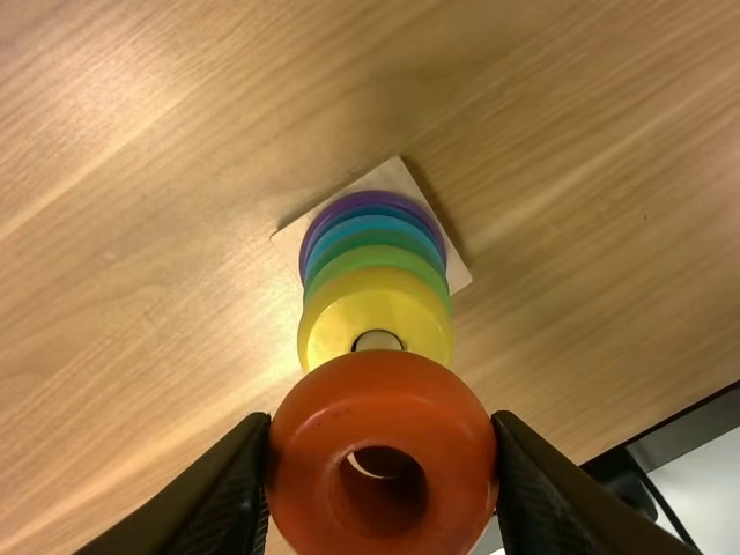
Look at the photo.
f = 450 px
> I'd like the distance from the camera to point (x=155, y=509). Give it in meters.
About 0.059 meters.
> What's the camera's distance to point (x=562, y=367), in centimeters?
About 30.0 centimeters.
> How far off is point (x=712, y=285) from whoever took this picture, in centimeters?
About 28.7 centimeters.
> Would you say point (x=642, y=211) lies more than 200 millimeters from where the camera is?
Yes.
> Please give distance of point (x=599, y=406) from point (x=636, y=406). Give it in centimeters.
About 2.6 centimeters.
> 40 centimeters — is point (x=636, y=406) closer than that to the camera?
Yes.
